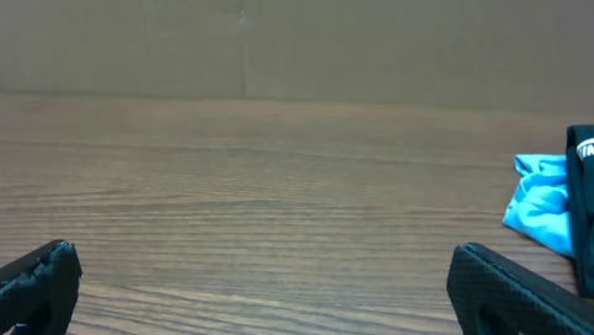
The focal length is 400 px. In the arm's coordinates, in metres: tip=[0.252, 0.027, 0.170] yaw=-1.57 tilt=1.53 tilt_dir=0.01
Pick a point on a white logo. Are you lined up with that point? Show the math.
White logo: pixel (590, 147)
Spot straight below the gripper: below the image
Offset right in the image ≈ 0.287 m
Offset up in the image ≈ 0.237 m
Image right, in the arm's axes = (cos(yaw), sin(yaw)) = (cos(-1.57), sin(-1.57)) = (0.001, -1.000)
Image up, in the arm's axes = (-sin(yaw), cos(yaw)) = (1.000, 0.001)
Move = offset right * image right + offset up * image up = 0.287 * (0.001, -1.000) + 0.237 * (1.000, 0.001) = (0.237, -0.287) m
Goal = tip + move = (0.252, 0.027) + (0.237, -0.287) = (0.489, -0.260) m
Length of the move = sqrt(0.237^2 + (-0.287)^2) = 0.372 m
Lined up (within 0.02 m)? 0.372 >= 0.02, so no
